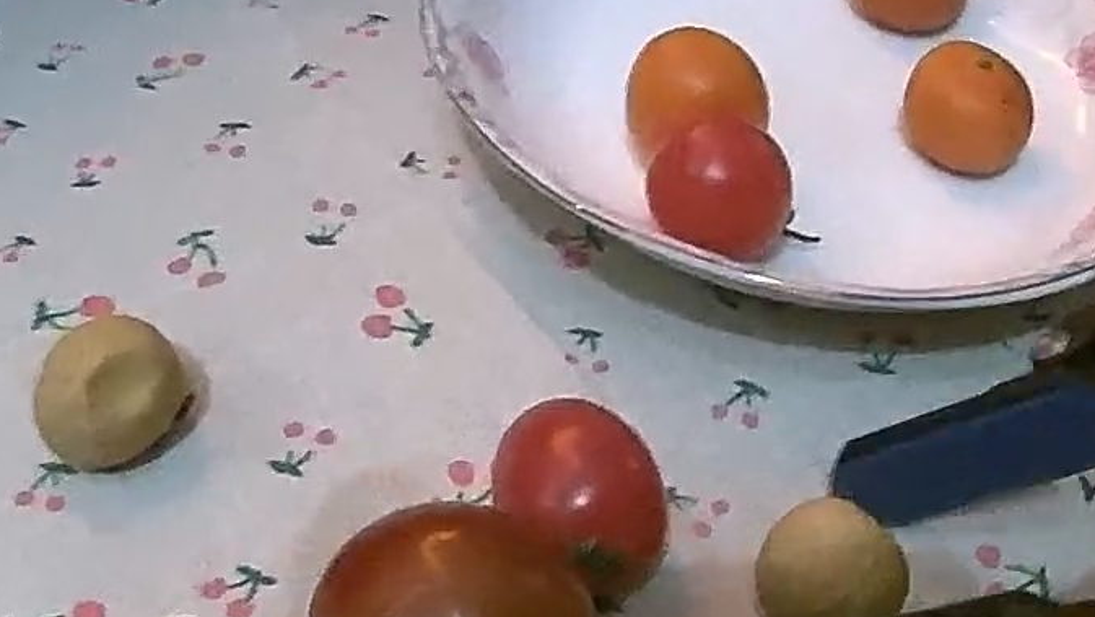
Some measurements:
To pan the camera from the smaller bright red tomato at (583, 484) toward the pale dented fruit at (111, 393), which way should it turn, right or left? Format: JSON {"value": "left"}
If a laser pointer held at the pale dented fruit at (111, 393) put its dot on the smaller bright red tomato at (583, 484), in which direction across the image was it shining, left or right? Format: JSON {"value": "right"}
